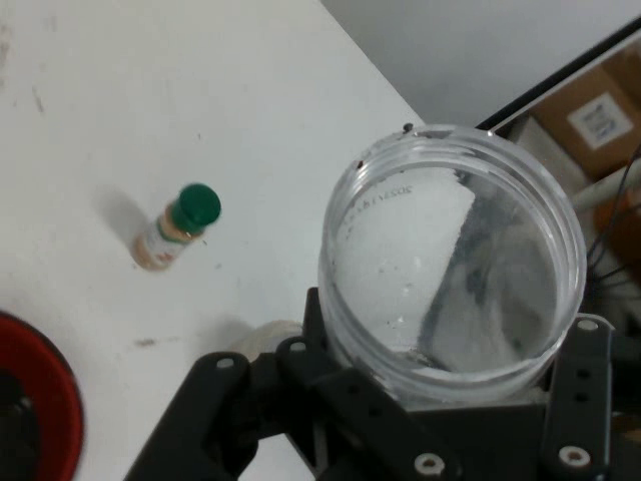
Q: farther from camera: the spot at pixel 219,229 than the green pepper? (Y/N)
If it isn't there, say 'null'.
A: null
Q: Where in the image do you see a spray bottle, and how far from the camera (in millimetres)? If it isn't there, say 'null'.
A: null
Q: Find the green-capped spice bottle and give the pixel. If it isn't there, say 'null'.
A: 175,225
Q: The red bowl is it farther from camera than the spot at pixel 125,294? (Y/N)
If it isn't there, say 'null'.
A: N.
